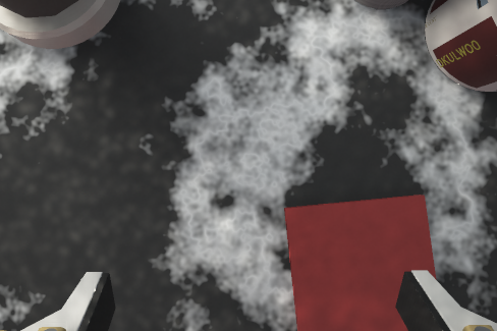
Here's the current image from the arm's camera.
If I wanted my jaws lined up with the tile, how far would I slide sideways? right by 6.7 centimeters
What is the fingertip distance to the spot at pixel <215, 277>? around 10.9 centimeters
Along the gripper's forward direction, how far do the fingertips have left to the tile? around 7.7 centimeters
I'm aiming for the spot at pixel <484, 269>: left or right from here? right
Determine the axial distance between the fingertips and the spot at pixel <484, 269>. around 7.9 centimeters
